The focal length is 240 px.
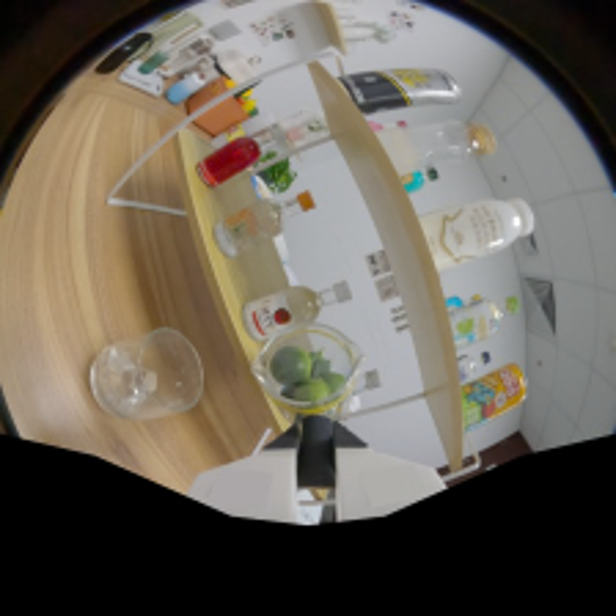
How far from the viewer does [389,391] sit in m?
2.096

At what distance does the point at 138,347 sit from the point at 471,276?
7.425 ft

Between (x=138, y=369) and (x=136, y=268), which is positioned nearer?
(x=138, y=369)

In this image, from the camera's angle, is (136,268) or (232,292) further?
(136,268)

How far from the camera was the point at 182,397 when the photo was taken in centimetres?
16.3

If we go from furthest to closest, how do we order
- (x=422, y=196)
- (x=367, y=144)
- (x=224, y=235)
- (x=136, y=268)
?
(x=422, y=196)
(x=136, y=268)
(x=224, y=235)
(x=367, y=144)

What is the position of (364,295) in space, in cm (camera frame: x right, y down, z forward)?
(47.4, -11.9, 198.9)

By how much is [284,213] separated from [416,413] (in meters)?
2.456

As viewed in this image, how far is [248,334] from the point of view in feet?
0.720

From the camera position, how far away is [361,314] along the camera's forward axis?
2024 millimetres

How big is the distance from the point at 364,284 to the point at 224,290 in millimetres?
1860

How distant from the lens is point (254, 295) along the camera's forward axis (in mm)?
257

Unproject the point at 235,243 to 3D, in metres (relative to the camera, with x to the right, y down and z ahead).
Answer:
(-0.068, -0.061, 0.210)

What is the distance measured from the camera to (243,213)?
201mm

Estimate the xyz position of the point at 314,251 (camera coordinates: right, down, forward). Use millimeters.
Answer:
(57, -498, 2017)

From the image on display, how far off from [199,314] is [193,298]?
0.100 feet

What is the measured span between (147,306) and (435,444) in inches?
113.48

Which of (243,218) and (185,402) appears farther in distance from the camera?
(243,218)

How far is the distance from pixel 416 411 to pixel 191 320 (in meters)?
2.354

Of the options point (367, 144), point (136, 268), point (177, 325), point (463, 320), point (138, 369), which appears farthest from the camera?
point (177, 325)

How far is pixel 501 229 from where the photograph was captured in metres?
0.151

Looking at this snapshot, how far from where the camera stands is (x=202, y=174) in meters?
0.207

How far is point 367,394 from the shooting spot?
214.7 cm
